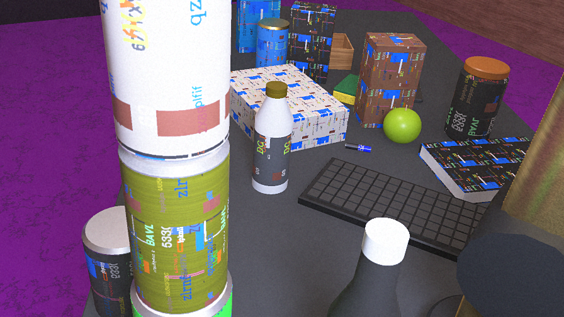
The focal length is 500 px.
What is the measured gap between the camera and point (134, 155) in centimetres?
28.1

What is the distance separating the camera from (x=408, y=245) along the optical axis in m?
0.674

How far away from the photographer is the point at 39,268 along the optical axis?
5.594ft

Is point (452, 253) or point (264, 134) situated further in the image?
point (264, 134)

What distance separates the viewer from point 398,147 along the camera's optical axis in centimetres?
89.2

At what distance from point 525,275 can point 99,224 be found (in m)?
0.394

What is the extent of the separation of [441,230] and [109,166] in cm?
184.9

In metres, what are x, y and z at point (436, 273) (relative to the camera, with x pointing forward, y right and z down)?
(0.634, 0.197, 0.146)

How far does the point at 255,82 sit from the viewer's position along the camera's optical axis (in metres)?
0.929

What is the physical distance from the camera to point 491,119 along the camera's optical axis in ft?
2.910

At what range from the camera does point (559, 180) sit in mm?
365

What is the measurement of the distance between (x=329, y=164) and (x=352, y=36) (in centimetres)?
68.5

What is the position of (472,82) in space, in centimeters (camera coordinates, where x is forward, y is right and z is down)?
(85.5, 32.8, -13.2)

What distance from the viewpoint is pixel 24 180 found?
2.108 meters

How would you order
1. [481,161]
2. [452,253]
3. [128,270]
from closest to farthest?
[128,270] < [452,253] < [481,161]

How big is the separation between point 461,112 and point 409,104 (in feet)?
0.304

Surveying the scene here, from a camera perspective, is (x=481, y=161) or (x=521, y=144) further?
(x=521, y=144)
